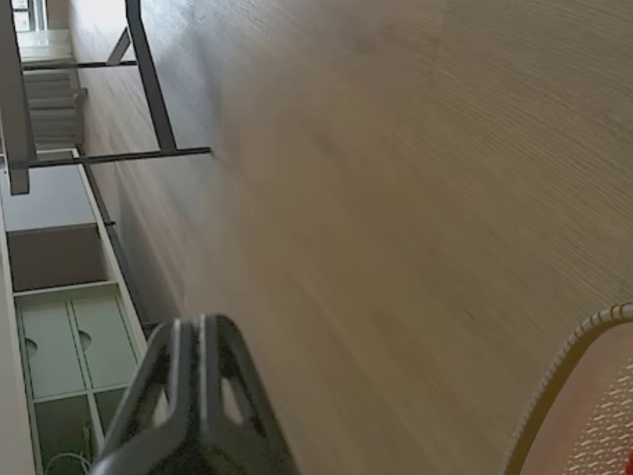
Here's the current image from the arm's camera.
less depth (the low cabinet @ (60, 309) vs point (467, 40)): point (467, 40)
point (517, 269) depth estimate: 70.8cm
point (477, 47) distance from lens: 71.7cm
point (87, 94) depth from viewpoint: 315.2cm
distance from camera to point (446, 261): 80.7cm
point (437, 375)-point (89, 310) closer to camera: point (437, 375)
